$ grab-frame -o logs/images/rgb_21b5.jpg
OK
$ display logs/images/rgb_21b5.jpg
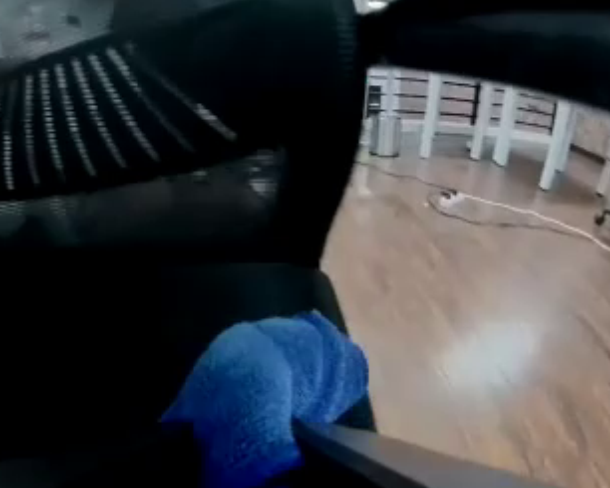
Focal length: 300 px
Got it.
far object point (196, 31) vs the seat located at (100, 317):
seat located at (100, 317)
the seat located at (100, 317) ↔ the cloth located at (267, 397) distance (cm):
22.1
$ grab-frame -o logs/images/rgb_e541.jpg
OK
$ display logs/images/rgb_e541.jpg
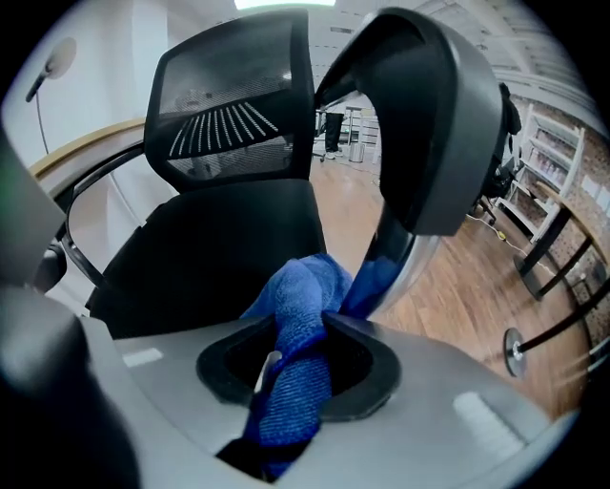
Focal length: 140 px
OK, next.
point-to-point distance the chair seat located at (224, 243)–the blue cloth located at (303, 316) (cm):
20.6
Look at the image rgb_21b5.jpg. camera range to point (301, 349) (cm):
12.3
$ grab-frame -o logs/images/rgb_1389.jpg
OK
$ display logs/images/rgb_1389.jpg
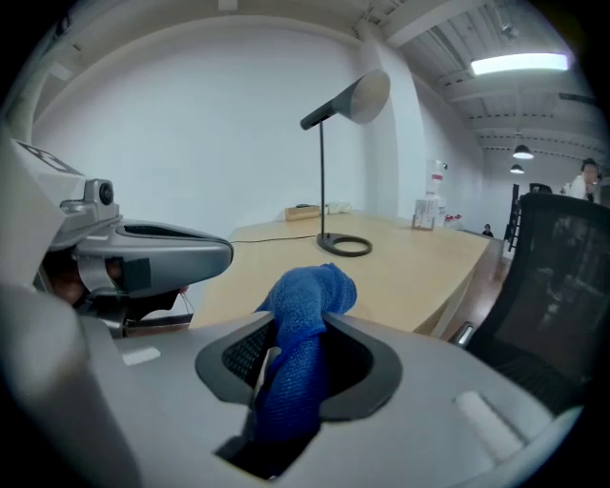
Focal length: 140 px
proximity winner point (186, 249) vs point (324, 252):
point (186, 249)
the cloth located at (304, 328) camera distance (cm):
7.9
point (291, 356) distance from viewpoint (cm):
6.9
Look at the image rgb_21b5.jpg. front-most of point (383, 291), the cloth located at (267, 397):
cloth located at (267, 397)
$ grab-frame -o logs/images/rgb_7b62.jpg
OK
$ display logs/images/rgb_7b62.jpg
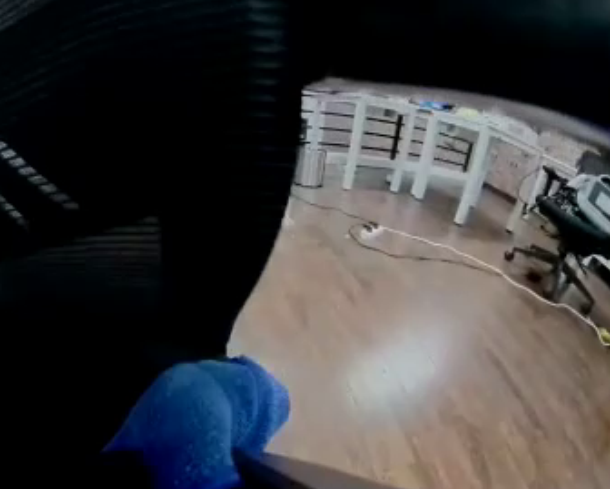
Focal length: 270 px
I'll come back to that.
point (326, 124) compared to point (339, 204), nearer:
point (339, 204)
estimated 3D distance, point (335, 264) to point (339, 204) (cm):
93.0
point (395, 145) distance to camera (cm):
377.2
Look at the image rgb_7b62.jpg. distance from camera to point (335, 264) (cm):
135.2
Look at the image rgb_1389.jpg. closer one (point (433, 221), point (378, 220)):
point (433, 221)
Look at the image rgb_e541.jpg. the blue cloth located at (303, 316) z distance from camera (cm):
8.5
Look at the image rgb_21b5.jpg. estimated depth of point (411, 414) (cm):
61.8
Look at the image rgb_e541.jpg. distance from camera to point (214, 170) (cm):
35.7
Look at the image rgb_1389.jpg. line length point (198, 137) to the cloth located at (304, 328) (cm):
126.1
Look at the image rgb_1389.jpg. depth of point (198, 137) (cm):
74.1
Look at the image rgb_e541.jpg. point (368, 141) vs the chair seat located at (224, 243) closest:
chair seat located at (224, 243)
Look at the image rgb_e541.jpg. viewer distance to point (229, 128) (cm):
27.4
